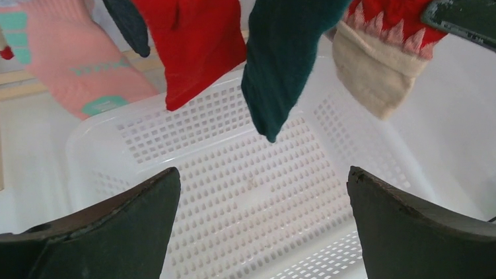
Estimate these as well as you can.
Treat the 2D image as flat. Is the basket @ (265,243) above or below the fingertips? below
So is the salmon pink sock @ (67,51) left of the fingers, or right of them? left
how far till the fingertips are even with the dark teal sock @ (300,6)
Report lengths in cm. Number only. 5.3
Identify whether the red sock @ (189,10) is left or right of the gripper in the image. left
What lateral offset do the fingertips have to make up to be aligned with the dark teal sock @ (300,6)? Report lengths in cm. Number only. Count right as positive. 1.8
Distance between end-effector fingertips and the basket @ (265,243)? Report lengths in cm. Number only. 24.9
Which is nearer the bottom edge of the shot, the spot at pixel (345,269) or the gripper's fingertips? the spot at pixel (345,269)
